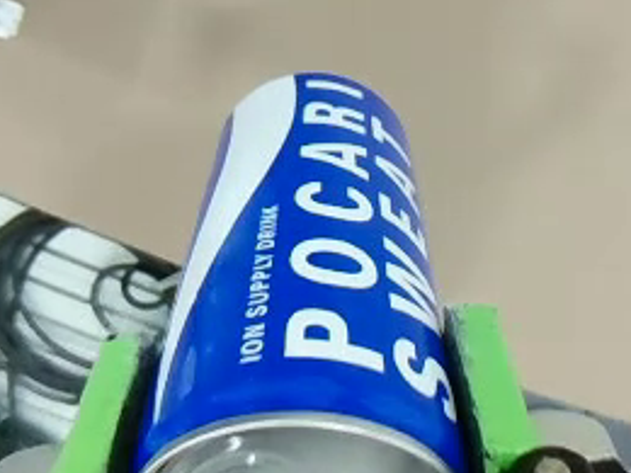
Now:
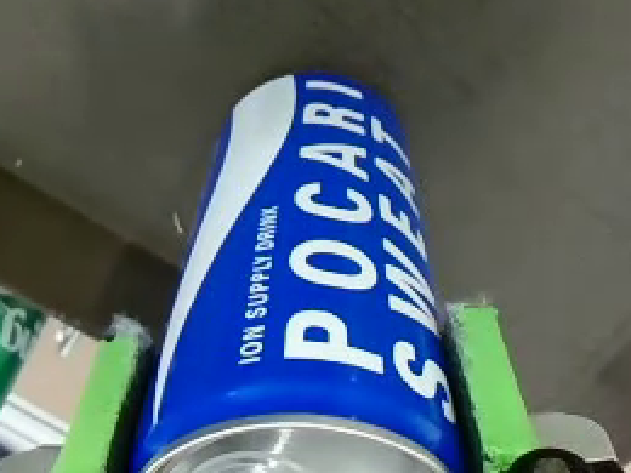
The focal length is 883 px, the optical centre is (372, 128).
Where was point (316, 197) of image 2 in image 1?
moved
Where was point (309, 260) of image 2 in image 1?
moved
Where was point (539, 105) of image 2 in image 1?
out of view
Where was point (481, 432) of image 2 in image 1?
on the gripper
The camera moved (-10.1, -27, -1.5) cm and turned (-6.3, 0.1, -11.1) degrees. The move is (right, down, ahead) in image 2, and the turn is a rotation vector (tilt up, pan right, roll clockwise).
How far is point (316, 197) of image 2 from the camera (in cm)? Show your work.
In image 1: it moved, so can't triangulate
Depth ~ 15.3 cm
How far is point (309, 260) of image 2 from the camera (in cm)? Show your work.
In image 1: it moved, so can't triangulate
Depth ~ 13.4 cm
